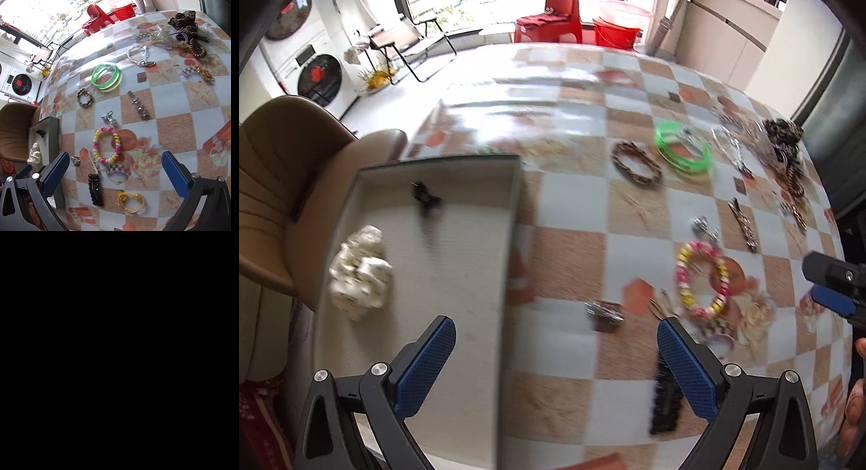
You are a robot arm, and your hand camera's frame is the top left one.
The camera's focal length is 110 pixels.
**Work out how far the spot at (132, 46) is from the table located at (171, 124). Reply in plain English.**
The distance from the spot at (132, 46) to the table located at (171, 124) is 23.2 cm.

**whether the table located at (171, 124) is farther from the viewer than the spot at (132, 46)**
no

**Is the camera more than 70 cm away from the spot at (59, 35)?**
yes

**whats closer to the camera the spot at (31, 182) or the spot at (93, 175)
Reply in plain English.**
In the depth comparison of the spot at (31, 182) and the spot at (93, 175), the closer one is the spot at (31, 182).

